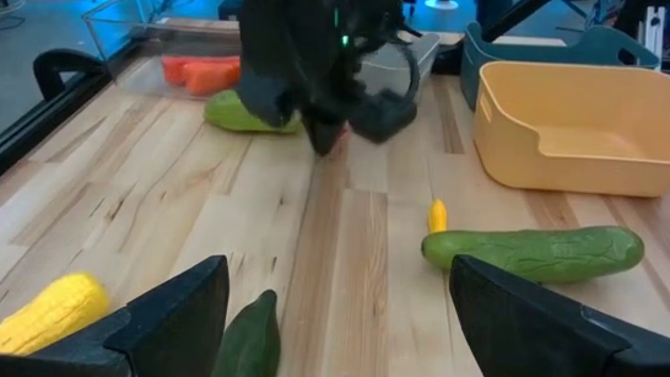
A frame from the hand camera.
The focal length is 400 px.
Suppose the planner flips the frame vertically. Which side, left or right, holds the yellow squash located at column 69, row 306?
Left.

If the wrist camera were rolled a half turn about its viewing axis before the shot, which side of the yellow squash would the cucumber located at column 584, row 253 appear on, right or left?
Left.

If I draw an arrow from the gripper to the cucumber, does it point right or left?
Right.

